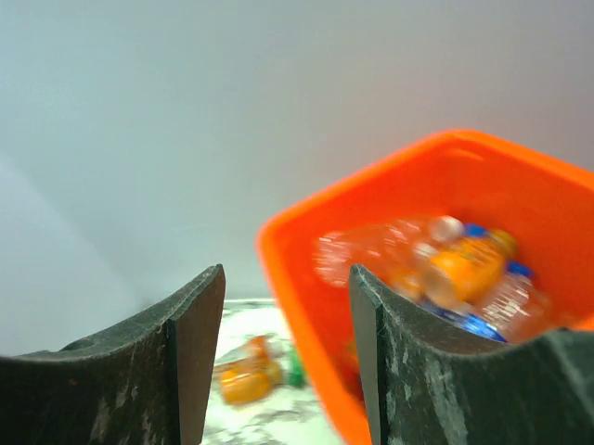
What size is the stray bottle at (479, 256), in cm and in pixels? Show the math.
Actual size ≈ 12.4 cm
Endpoints: (430, 299), (507, 233)
Apparent size = √((507 − 430)² + (299 − 233)²) = 101 px
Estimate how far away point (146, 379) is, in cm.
7.4
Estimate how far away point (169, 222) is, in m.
0.808
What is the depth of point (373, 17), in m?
0.450
